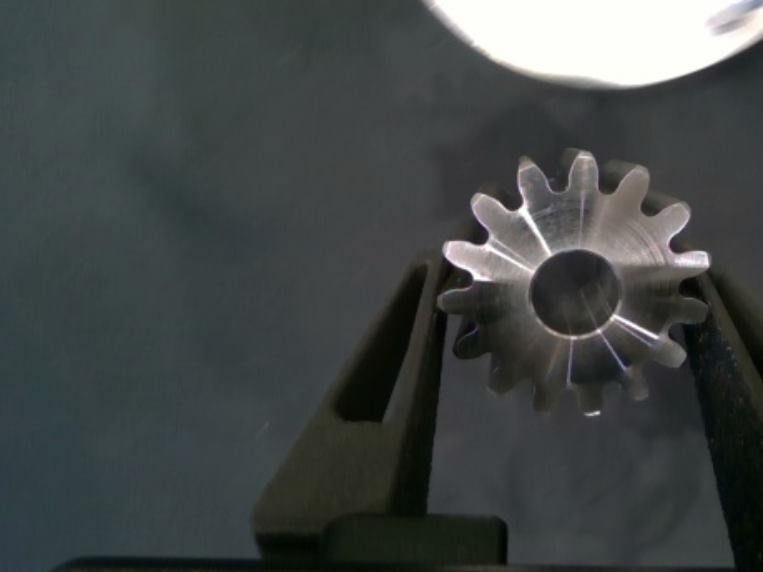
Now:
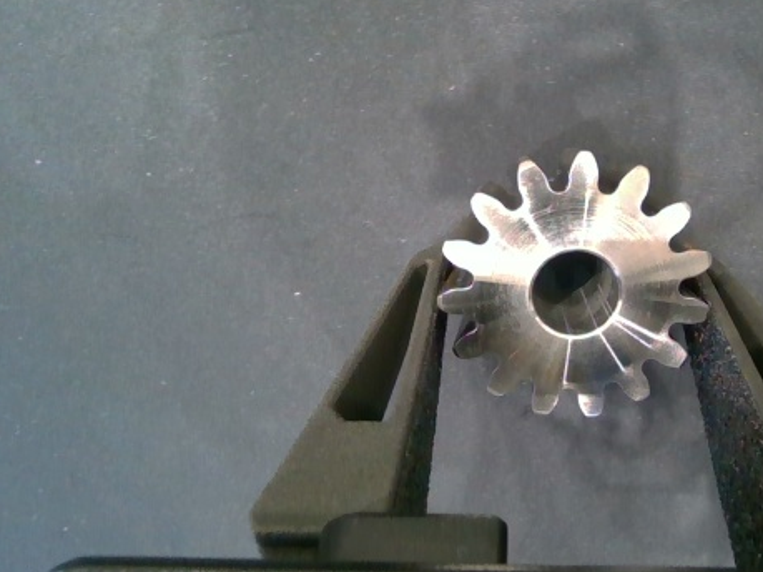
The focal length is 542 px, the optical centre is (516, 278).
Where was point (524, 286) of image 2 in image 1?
moved
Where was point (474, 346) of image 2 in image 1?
on the gripper
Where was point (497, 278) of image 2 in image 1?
moved
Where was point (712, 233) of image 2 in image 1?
hidden
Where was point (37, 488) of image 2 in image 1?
out of view
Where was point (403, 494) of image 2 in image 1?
on the gripper
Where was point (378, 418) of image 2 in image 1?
on the gripper
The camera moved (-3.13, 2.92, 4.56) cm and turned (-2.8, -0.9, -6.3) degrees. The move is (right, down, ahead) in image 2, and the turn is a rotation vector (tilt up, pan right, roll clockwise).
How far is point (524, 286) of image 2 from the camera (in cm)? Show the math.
In image 1: it moved, so can't triangulate
Estimated depth ≈ 10.4 cm
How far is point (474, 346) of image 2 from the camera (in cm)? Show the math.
In image 1: it moves with the camera, so can't triangulate
Estimated depth ≈ 10.9 cm
